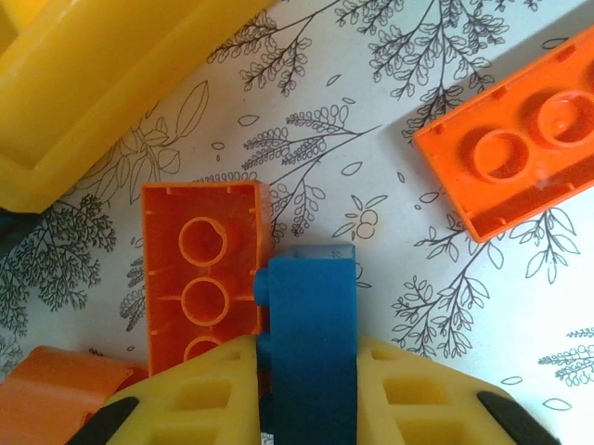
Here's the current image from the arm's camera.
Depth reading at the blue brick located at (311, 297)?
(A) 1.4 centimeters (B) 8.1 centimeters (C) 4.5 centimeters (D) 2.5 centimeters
B
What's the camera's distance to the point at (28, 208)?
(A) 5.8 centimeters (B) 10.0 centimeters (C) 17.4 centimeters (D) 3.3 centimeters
B
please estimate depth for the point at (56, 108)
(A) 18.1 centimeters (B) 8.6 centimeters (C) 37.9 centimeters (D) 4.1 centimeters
B
